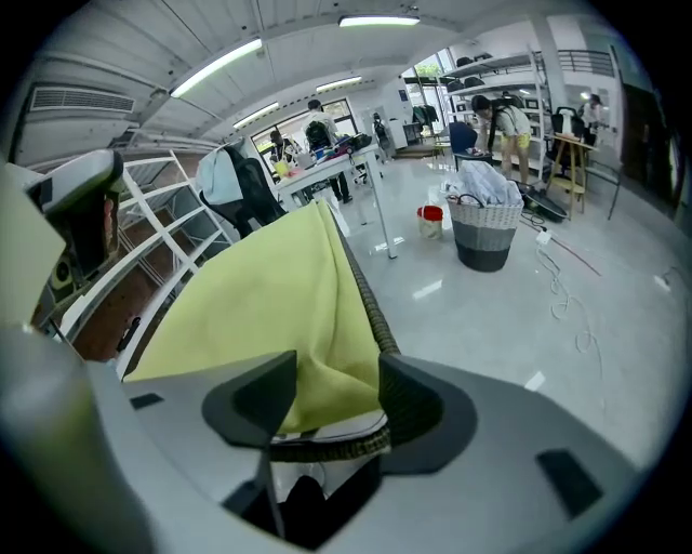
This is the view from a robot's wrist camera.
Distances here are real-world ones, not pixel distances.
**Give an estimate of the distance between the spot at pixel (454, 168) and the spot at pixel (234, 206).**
349.3cm.

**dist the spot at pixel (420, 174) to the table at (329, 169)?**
272.9cm.

